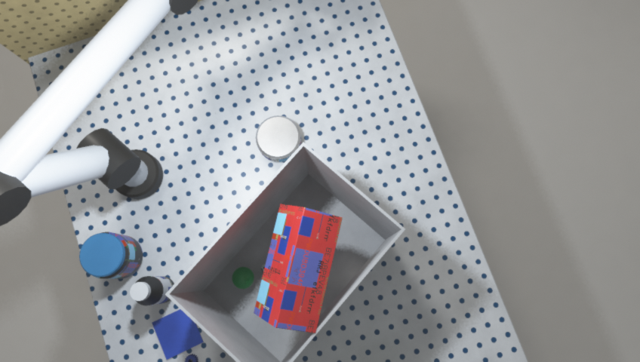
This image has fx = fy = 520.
**Question:** Which one is less deep in the scene, the ball near 243,277 or the box near 297,268?
A) the box
B) the ball
**Answer:** A

**Question:** Along the viewing direction, how far away is the point at 202,176?
A) 101 cm
B) 48 cm
C) 211 cm
**Answer:** A

**Question:** At what distance from the camera does the tile near 176,333 appear?
A) 187 cm
B) 95 cm
**Answer:** B

**Question:** How far does the camera sit from the can near 278,138?
A) 42 cm
B) 151 cm
C) 98 cm
D) 64 cm
**Answer:** C

**Question:** am i right that the point at 96,332 is further from camera than the point at 383,26
A) Yes
B) No
**Answer:** A

**Question:** I want to know how far the point at 102,80 is from the camera.
A) 139 cm
B) 262 cm
C) 74 cm
**Answer:** C

